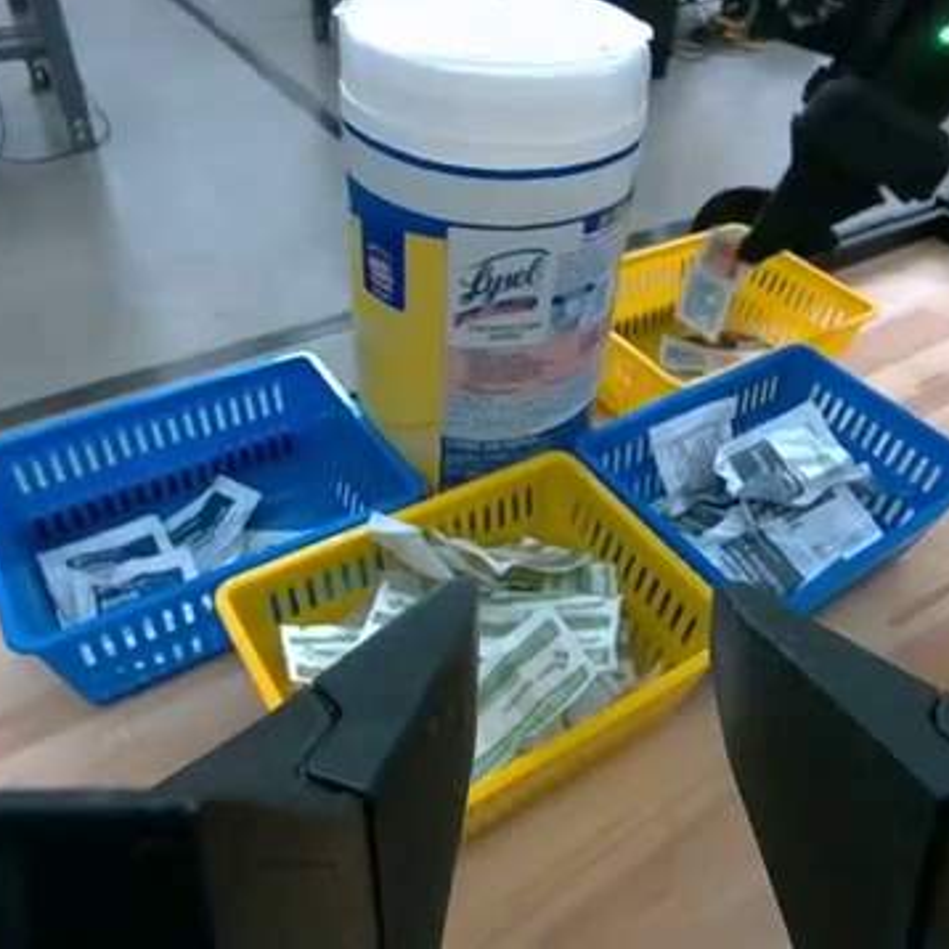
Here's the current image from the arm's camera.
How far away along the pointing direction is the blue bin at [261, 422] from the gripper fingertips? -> About 29.3 centimeters.
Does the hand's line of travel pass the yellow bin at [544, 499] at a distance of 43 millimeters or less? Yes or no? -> No.
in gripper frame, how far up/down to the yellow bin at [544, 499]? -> Down 7.7 centimeters.
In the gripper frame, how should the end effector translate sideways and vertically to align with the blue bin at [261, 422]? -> Left 13.3 centimeters / down 5.8 centimeters.
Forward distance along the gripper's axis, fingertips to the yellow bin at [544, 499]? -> About 24.4 centimeters.
